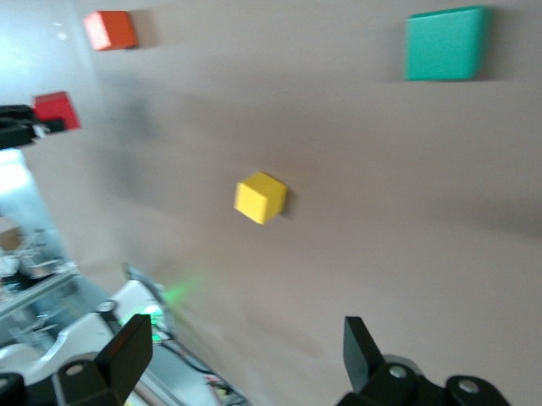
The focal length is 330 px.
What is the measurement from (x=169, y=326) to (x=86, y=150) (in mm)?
561

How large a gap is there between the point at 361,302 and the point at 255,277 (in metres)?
0.214

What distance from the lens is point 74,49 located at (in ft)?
2.229

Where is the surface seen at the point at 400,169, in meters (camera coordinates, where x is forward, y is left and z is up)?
(0.363, -0.141, 0.039)

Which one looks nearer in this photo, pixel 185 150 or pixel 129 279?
pixel 185 150

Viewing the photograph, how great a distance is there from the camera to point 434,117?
1.052 ft

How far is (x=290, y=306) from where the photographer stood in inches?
23.27

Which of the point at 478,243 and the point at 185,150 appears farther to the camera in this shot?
the point at 185,150

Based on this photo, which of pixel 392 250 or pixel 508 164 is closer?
pixel 508 164

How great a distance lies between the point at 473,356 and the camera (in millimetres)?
403

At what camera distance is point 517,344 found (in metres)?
0.364

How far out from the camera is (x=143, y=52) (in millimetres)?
547

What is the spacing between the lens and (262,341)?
0.704 meters

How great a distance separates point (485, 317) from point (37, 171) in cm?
138.9

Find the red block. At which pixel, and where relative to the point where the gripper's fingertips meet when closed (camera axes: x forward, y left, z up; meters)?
[56,110], offset (0.380, 0.353, 0.217)

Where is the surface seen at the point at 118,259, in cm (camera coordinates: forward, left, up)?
(104.3, 49.3, -17.6)

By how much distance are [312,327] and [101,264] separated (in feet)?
2.998

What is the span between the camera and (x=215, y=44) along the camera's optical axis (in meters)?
0.447
